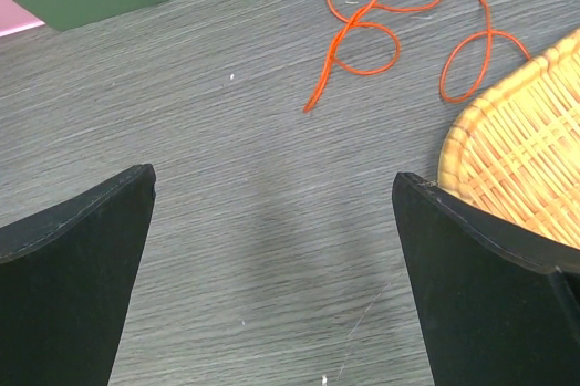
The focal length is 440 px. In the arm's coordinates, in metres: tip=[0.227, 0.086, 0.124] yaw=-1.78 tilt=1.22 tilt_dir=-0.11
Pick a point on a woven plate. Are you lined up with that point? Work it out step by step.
Woven plate: pixel (537, 154)
Going straight down, the gripper lands at: (325, 225)
Offset right in the image ≈ 0.116 m
Offset up in the image ≈ 0.032 m
Image right, in the arm's axes = (cos(yaw), sin(yaw)) = (cos(-1.78), sin(-1.78)) = (-0.208, -0.978)
Image up, in the arm's axes = (-sin(yaw), cos(yaw)) = (0.978, -0.208)
Move = offset right · image right + offset up · image up = 0.116 · (-0.208, -0.978) + 0.032 · (0.978, -0.208) = (0.007, -0.120) m
Goal = tip + move = (0.227, 0.086) + (0.007, -0.120) = (0.234, -0.034) m
Distance to move = √(0.007² + (-0.120)²) = 0.120 m
Lined up (within 0.02 m)? 0.120 ≥ 0.02, so no
